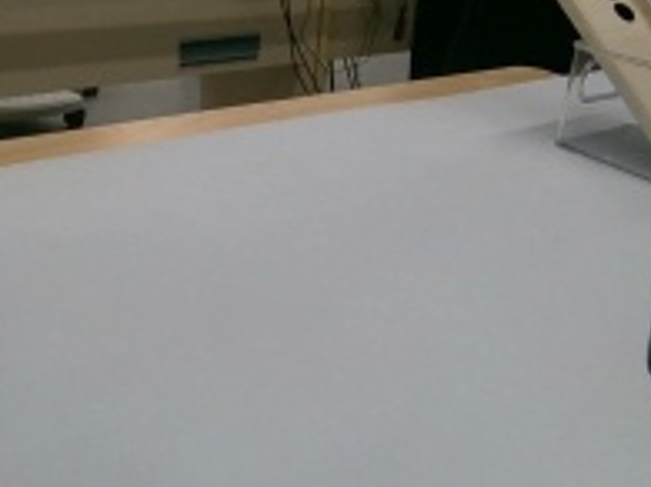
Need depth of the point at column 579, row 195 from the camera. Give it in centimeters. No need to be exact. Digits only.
46
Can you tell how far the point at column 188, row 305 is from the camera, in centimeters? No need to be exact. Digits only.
31
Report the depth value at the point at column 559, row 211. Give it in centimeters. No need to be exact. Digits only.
44
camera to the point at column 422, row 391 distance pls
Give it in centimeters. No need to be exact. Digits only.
28
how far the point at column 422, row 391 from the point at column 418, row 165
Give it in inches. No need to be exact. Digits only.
9
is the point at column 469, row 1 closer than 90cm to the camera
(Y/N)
N
